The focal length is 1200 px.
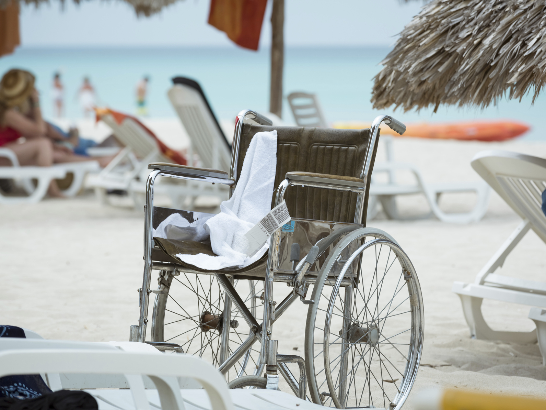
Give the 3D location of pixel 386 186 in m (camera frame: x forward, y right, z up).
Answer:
(11.94, 1.13, 0.18)

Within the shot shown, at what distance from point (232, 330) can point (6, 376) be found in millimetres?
3399

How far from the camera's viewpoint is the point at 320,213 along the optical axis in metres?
4.31

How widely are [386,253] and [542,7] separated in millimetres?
4998

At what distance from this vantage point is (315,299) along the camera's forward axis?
335 cm

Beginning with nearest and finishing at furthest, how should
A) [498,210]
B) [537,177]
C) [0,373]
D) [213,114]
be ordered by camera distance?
[0,373], [537,177], [213,114], [498,210]

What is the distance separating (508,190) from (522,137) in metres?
43.1

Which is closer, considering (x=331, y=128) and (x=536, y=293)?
(x=331, y=128)

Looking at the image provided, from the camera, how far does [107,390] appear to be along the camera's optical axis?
106 inches

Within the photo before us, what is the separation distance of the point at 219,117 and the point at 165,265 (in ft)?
195

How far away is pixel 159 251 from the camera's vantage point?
384 cm

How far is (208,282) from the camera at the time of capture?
7574mm

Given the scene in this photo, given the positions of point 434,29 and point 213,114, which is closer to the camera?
point 434,29

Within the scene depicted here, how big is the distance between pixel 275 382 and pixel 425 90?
7.27 feet

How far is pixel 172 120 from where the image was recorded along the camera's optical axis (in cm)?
4466

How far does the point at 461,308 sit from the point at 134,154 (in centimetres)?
854

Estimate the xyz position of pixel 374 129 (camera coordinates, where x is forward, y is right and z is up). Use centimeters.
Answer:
(386, 33, 24)

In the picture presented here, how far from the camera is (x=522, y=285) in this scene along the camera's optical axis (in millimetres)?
5117

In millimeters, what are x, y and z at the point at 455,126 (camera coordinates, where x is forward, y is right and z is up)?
(39623, 6037, 2594)

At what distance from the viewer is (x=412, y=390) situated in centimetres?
430

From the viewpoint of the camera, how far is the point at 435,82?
4902mm

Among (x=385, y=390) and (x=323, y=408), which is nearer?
(x=323, y=408)

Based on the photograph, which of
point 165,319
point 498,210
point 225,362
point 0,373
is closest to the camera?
point 0,373
